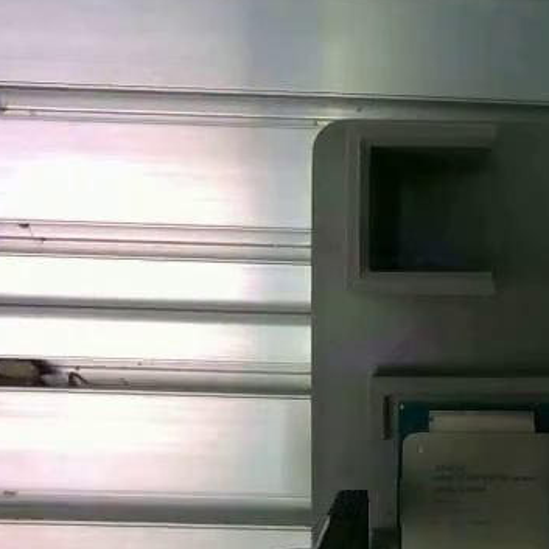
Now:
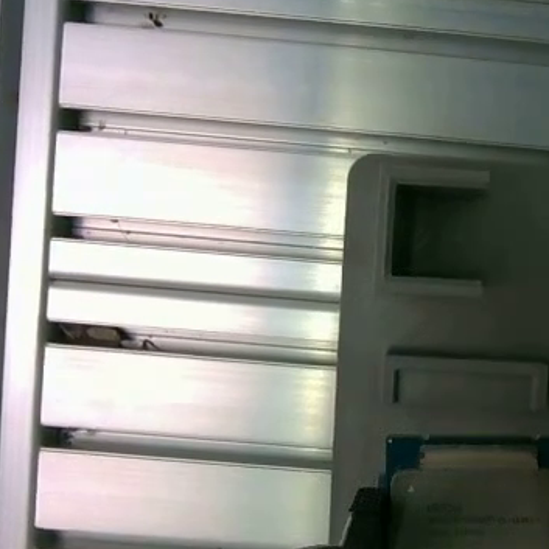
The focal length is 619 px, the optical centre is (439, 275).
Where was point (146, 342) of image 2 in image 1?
[73, 376]
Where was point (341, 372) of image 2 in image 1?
[316, 402]
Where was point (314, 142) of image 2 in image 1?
[271, 112]
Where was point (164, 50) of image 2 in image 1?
[76, 6]
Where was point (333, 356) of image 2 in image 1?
[307, 382]
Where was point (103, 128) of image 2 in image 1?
[4, 109]
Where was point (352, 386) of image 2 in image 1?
[331, 419]
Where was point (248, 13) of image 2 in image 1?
out of view
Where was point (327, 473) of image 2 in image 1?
[305, 530]
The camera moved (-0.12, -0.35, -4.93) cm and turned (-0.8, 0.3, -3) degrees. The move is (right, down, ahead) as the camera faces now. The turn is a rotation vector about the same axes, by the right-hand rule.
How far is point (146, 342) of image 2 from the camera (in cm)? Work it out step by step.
Match in image 1: (73, 376)
Lens distortion: small
With the camera's turn undone = (73, 376) rotated by (0.8, -0.3, 3) degrees = (65, 348)
Shift in x = 65 - 146 = -81 px
Pixels from centre = 65 - 439 = -374 px
Depth = (focal length × move right - pixels from centre × move ahead) / shift = (619 × (-0.12) - (-374) × (-4.93)) / (-81) = (-74.28 - 1843.82) / (-81) = -1918.1 / (-81) = 23.7 cm
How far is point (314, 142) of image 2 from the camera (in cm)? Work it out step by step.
Match in image 1: (271, 112)
Lens distortion: small
With the camera's turn undone = (271, 112) rotated by (0.8, -0.3, 3) degrees = (276, 94)
Shift in y = 94 - 142 = -48 px
Pixels from centre = 94 - 275 = -181 px
Depth = (focal length × move down - pixels from centre × move ahead) / shift = (619 × (-0.35) - (-181) × (-4.93)) / (-48) = (-216.65 - 892.33) / (-48) = -1108.98 / (-48) = 23.1 cm
